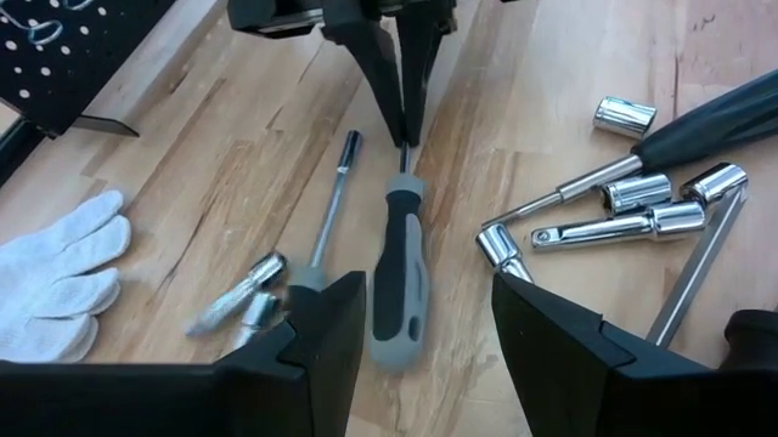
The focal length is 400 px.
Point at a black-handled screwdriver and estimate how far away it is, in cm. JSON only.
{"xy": [398, 296], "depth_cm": 18.4}
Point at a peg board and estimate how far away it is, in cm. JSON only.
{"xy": [55, 73], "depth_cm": 33.4}
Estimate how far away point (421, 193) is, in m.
0.23
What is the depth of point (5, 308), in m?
0.27
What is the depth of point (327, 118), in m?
0.29
